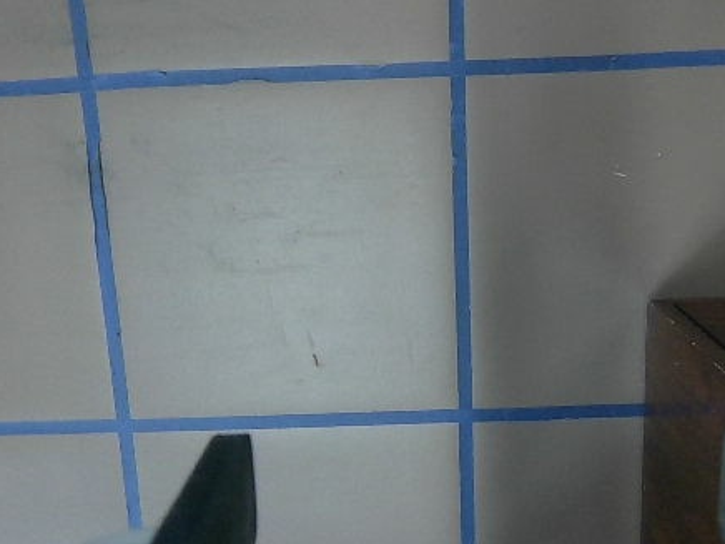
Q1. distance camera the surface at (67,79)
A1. I'd estimate 51.2 cm.

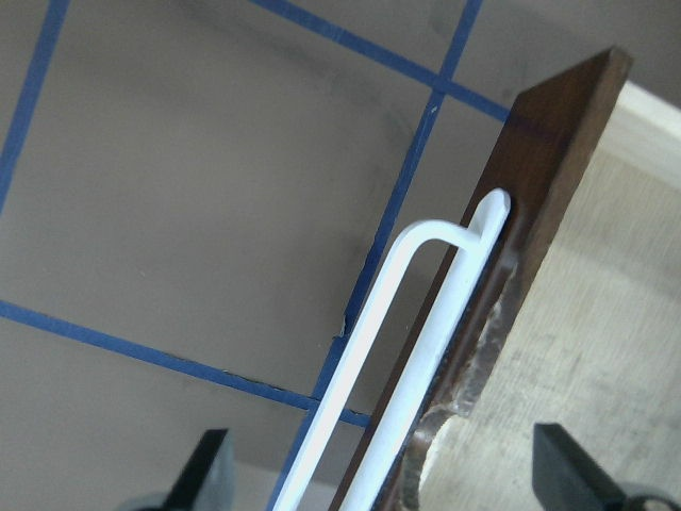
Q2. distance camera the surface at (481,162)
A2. I'd estimate 35.5 cm.

